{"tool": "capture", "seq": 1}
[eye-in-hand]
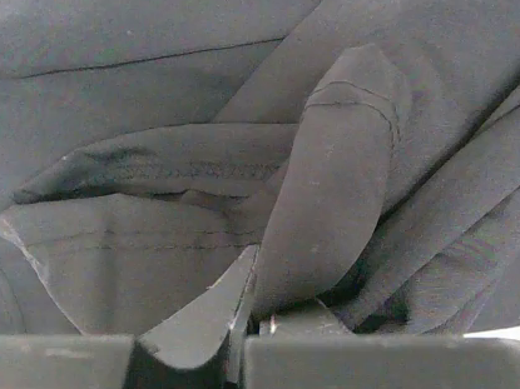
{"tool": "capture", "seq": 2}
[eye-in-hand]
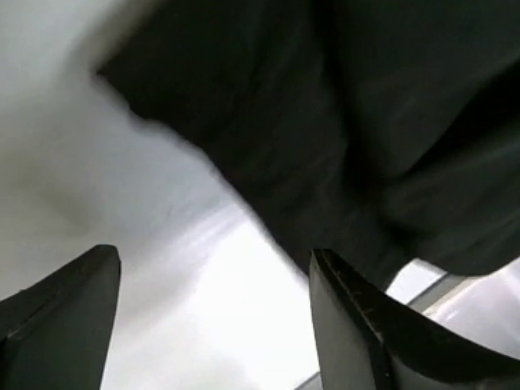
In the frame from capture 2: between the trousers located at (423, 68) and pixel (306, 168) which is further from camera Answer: pixel (306, 168)
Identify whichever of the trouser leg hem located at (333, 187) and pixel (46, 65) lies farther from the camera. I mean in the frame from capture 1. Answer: pixel (46, 65)
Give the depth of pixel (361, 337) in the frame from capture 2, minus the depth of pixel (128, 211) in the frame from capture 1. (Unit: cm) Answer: -12.6 cm
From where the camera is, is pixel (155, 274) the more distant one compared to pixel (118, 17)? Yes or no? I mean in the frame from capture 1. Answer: yes
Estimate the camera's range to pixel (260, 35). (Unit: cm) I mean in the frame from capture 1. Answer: approx. 19.0 cm
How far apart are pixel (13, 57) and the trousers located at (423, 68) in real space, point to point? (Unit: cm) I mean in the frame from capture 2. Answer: approx. 8.6 cm
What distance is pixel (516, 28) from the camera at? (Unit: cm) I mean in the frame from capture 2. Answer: approx. 12.1 cm
